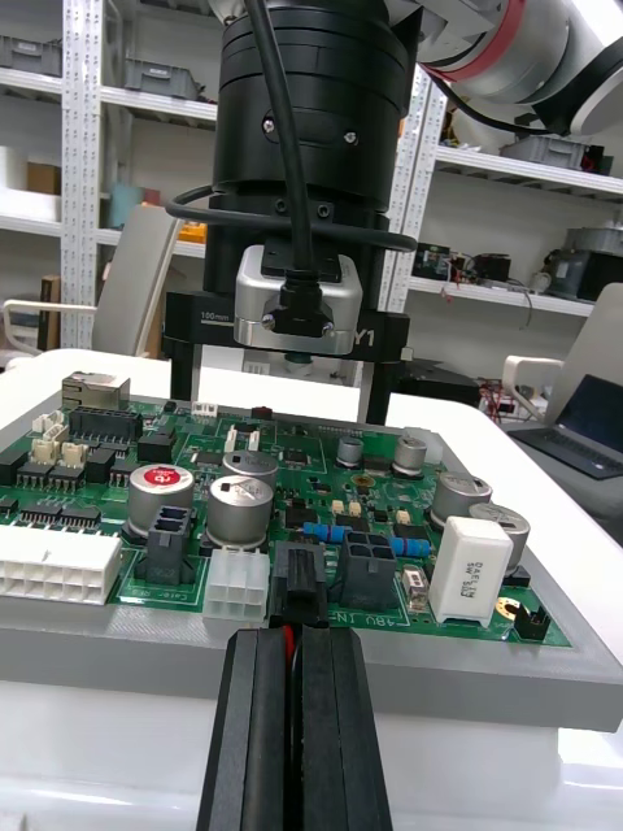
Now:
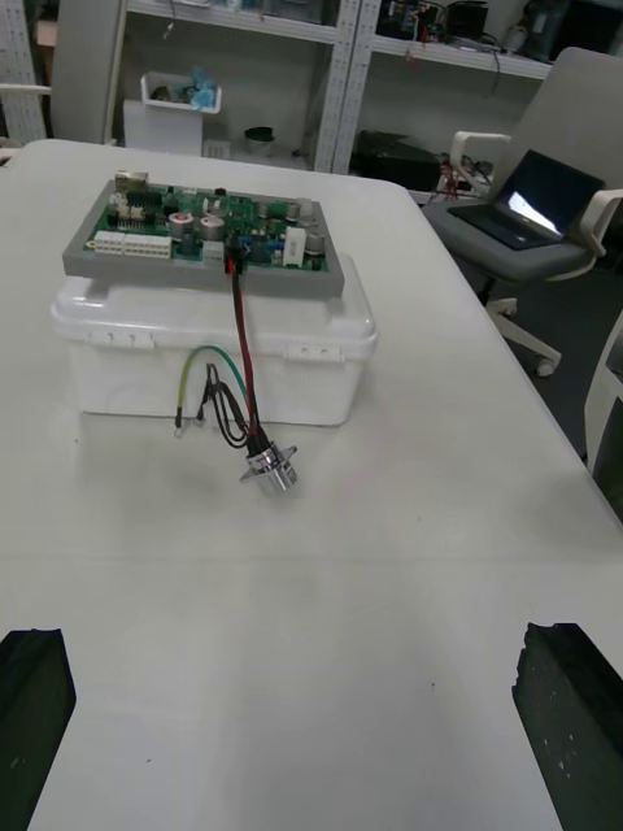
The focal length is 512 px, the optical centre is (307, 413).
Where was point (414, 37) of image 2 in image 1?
[448, 278]
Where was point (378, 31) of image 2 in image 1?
[414, 273]
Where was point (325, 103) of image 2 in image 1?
hidden
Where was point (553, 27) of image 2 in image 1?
[577, 274]
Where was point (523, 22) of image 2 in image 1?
[546, 270]
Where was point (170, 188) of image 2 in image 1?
[169, 405]
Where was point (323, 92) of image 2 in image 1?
hidden
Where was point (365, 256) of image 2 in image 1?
hidden
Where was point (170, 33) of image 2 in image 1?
hidden
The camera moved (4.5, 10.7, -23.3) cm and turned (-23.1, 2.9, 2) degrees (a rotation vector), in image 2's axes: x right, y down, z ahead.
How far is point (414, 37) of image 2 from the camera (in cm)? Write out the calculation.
Same point in image 1: (448, 278)
Lens distortion: too large to triangulate
Estimated depth: about 221.3 cm
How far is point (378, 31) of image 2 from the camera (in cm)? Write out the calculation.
Same point in image 1: (414, 273)
Lens distortion: too large to triangulate
Estimated depth: about 219.6 cm
